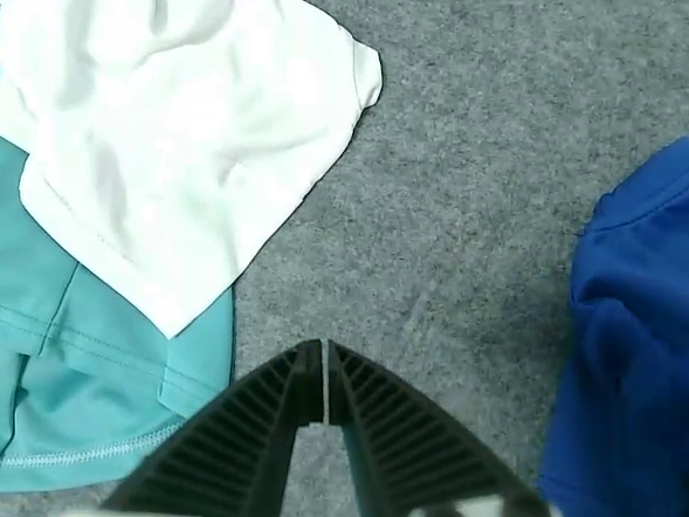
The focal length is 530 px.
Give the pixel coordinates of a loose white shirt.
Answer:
(190,135)

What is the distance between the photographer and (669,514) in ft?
0.779

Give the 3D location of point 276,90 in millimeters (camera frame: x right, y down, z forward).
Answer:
(-37, -92, 292)

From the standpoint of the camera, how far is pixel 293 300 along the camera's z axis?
28.1 centimetres

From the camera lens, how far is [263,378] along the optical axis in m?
0.116

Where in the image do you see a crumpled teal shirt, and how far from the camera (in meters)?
(47, 371), 0.264 meters

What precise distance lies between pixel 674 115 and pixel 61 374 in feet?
1.152

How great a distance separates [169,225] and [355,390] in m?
0.192

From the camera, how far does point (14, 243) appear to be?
254 millimetres

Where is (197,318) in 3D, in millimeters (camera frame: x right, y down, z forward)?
(-77, 31, 275)

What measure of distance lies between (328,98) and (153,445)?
203 mm

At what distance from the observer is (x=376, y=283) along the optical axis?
27.9 centimetres

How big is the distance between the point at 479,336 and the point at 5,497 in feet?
0.839

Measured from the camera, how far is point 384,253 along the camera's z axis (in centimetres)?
28.2

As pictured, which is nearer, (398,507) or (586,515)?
(398,507)

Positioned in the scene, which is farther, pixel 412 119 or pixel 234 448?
pixel 412 119

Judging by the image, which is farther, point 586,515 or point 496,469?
point 586,515

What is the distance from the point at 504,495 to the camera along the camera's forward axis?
0.258 ft

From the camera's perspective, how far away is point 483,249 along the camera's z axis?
27.9cm
